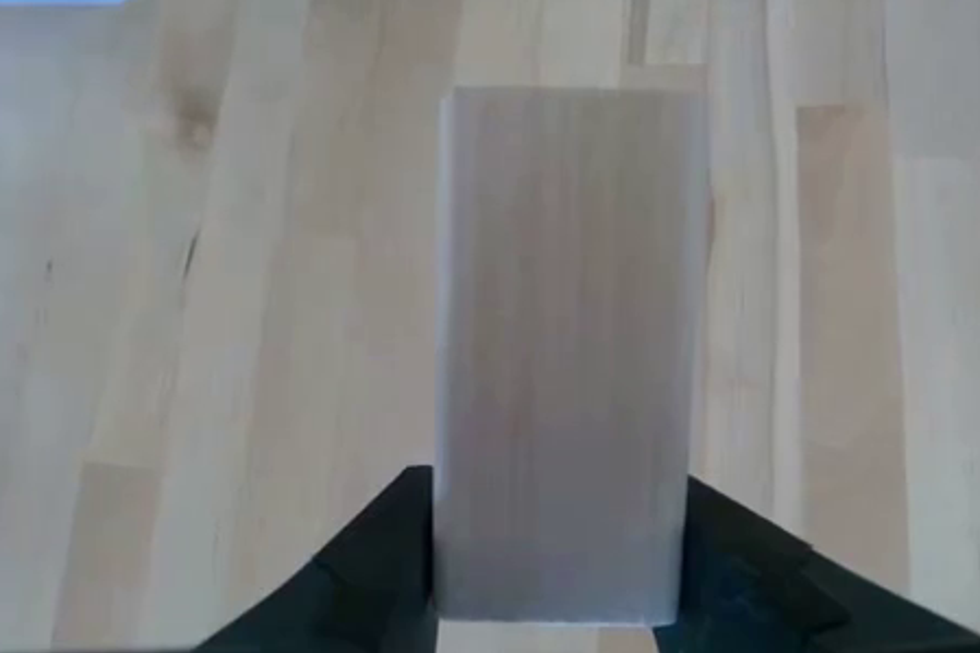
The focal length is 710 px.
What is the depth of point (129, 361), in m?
0.402
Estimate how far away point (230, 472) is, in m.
0.382
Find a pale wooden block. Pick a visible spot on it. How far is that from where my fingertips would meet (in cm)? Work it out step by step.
Where the fingertips would meet: pixel (537, 510), depth ~ 10.9 cm
Pale wooden block: pixel (572, 167), depth ~ 8.4 cm
Forward = object depth - fingertip depth = 8.4 - 10.9 = -2.5 cm
Right of the fingertips ~ 0.2 cm
Down from the fingertips ~ -4.5 cm
Straight-line distance = sqrt(forward**2 + right**2 + down**2) = sqrt((-2.5)**2 + 0.2**2 + (-4.5)**2) = 5.2 cm
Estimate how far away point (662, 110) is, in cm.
8.4
